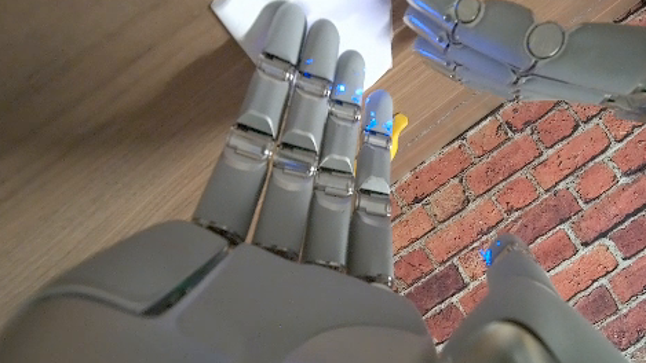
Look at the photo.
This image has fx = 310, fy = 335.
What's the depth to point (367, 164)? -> Roughly 12.1 cm.
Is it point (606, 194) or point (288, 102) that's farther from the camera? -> Point (606, 194).
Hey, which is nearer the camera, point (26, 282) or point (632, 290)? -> Point (26, 282).
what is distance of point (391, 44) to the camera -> Roughly 20.7 cm.
